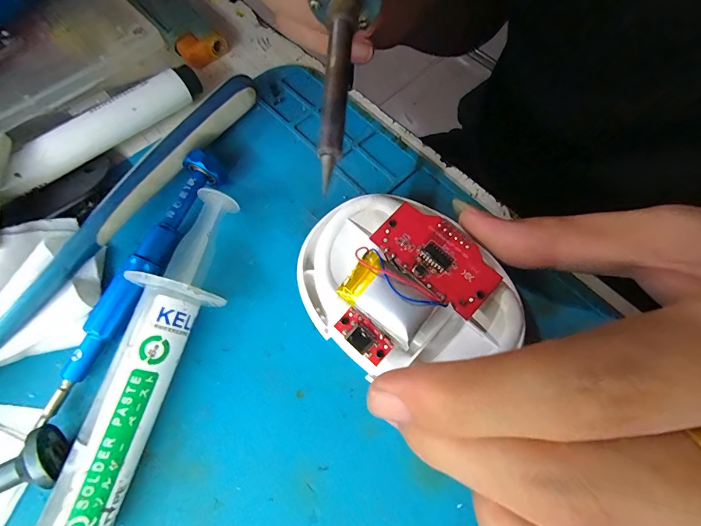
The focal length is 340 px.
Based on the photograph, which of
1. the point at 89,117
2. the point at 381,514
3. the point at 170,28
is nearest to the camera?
the point at 381,514

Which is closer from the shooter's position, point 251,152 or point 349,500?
point 349,500

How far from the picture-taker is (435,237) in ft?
0.40

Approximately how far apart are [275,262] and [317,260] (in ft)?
0.07

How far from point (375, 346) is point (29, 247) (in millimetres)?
131

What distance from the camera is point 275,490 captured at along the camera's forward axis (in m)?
0.11

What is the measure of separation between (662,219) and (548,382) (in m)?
0.08

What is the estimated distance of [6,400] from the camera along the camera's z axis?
4.62 inches

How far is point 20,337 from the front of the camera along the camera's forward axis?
0.376ft

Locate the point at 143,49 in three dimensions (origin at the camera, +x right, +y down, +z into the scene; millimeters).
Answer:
(-87, -90, 145)

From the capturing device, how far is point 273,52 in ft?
0.60

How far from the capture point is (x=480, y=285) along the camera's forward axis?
0.12 meters

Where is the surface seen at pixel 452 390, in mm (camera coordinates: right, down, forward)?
(21, 27, 72)

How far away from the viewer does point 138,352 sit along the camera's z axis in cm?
10.4

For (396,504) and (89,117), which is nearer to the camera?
(396,504)

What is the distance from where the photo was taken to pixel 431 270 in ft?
0.38

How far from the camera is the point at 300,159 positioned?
153mm

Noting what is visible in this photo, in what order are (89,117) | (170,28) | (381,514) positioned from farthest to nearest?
(170,28), (89,117), (381,514)

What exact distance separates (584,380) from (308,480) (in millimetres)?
87

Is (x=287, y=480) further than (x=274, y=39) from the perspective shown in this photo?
No

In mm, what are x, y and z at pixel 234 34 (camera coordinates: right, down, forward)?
(-63, -123, 185)

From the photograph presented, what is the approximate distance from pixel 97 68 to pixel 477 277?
168 mm
